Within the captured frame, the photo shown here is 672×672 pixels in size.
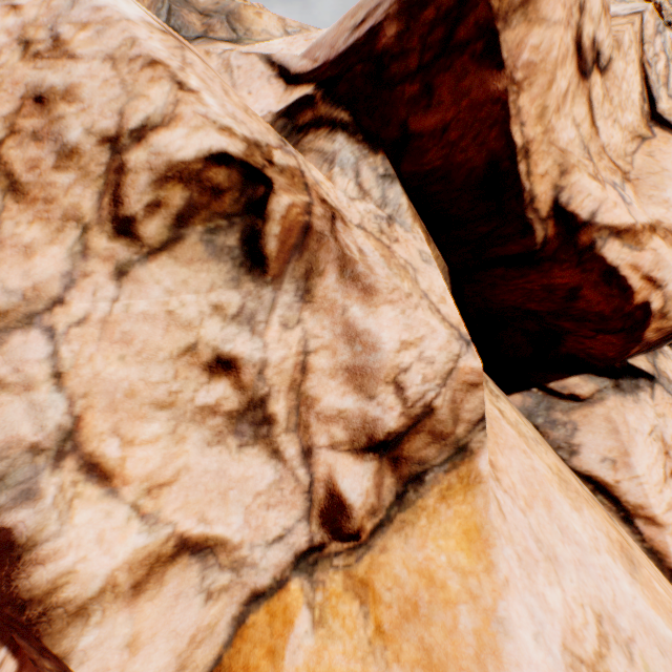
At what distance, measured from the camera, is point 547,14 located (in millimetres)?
4762

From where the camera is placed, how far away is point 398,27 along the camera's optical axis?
4.95 metres

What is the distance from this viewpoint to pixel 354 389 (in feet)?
15.4

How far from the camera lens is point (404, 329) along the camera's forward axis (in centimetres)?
485

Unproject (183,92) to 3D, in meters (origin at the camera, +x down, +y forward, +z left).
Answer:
(-2.89, 3.99, 1.81)

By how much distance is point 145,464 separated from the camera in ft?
12.8

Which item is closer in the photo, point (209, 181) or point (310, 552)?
point (209, 181)

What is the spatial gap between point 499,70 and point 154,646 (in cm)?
859

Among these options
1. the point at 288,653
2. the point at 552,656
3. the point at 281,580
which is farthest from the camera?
the point at 281,580

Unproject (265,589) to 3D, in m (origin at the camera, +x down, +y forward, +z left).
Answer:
(3.40, 4.51, 0.95)

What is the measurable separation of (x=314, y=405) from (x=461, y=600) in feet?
9.65

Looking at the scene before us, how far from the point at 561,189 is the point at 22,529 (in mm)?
8956

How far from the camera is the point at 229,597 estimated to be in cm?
445

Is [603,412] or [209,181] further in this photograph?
[603,412]

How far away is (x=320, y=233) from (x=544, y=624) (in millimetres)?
5384

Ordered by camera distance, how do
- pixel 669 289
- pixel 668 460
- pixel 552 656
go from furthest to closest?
pixel 668 460 > pixel 669 289 > pixel 552 656

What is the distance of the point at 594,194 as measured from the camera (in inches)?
235

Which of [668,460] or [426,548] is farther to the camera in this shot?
[668,460]

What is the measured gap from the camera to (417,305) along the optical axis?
16.3ft

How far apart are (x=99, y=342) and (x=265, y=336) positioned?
192cm

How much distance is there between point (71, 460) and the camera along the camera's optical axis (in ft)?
12.3

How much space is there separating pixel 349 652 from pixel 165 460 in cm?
316

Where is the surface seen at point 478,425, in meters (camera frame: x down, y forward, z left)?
(1.32, 4.95, -2.09)
